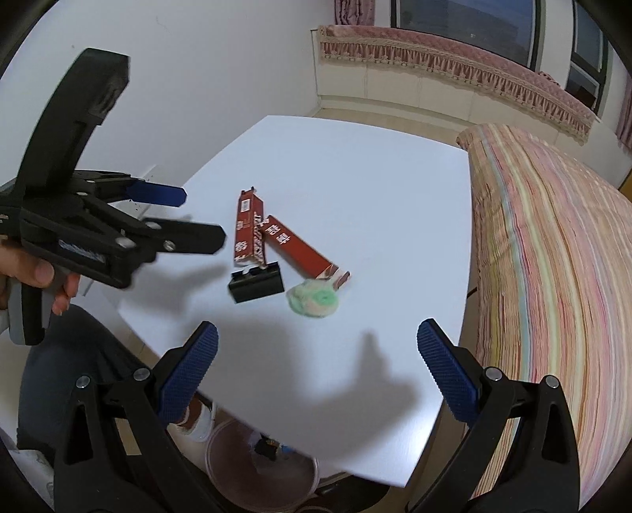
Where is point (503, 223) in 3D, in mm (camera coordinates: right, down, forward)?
(361, -63, 362)

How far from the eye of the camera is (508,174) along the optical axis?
1.341ft

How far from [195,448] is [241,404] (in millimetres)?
610

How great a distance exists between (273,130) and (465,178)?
0.287m

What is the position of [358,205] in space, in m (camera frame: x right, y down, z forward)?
(0.041, -0.049, 0.229)

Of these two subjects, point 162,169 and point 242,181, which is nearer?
point 242,181

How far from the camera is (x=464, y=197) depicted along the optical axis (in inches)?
8.99

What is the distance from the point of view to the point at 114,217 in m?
0.089

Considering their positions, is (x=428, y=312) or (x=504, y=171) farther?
(x=504, y=171)

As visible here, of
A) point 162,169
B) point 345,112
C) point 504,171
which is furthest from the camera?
point 345,112

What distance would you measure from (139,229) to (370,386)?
0.521ft

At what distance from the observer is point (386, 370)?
0.143 metres

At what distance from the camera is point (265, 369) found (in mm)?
150

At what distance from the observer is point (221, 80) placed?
25.94 inches

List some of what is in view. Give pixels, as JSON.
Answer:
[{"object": "pink waste bin", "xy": [261, 470]}]

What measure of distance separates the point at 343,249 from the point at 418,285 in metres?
0.069

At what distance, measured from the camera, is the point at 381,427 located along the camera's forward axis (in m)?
0.121

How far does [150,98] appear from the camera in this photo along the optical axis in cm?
44.9
